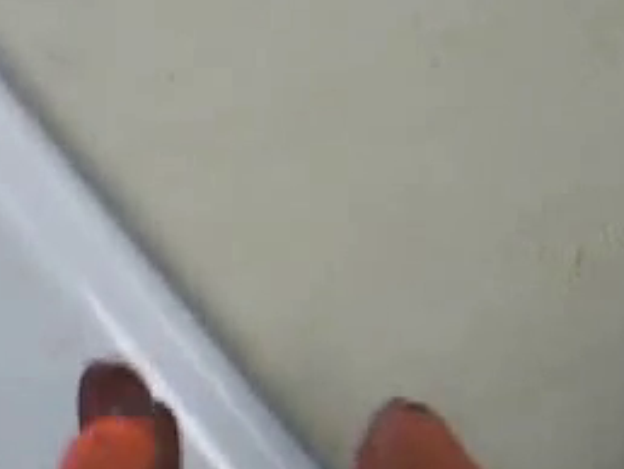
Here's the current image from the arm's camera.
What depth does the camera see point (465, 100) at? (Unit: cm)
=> 35.6 centimetres
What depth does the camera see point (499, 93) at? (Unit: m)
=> 0.362 metres
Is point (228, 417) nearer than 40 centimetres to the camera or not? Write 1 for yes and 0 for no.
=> 1
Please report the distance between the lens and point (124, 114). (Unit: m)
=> 0.321 metres
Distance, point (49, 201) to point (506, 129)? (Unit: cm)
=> 14.0 centimetres
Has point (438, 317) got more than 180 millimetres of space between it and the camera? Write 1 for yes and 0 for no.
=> 1
